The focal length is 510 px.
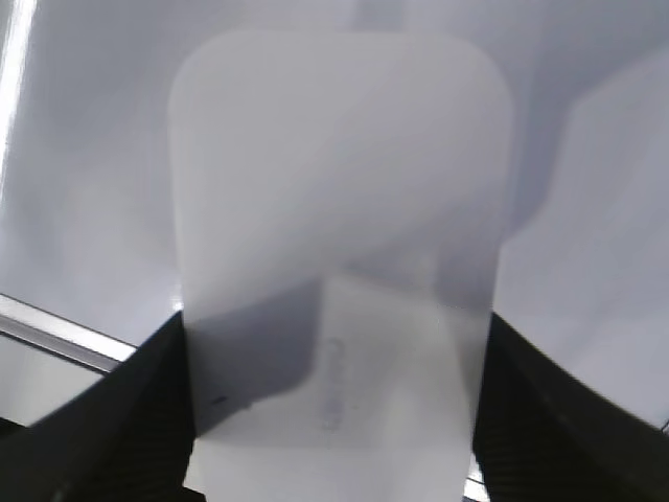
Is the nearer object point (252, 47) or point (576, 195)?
point (252, 47)

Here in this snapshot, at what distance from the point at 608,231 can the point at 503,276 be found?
42 mm

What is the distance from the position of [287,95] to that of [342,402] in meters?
0.06

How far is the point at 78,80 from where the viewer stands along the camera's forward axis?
0.19 meters

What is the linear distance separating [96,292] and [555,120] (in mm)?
194

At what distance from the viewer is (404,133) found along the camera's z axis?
0.09m

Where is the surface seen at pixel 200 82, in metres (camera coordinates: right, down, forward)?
(-0.023, -0.025, 0.088)

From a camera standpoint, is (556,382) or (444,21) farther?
(444,21)

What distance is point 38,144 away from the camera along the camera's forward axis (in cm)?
19.9

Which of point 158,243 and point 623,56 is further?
point 158,243

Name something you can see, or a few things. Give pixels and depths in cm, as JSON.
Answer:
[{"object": "eraser", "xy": [335, 209], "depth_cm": 9.4}]

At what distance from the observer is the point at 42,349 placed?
225mm

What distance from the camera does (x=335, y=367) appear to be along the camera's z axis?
10.6 cm

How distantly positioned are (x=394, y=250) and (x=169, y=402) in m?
0.05

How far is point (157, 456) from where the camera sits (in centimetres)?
8.8

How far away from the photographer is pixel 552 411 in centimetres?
7.6

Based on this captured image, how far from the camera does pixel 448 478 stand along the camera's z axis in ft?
0.39

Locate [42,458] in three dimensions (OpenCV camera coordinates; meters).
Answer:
(-0.038, 0.029, 0.066)
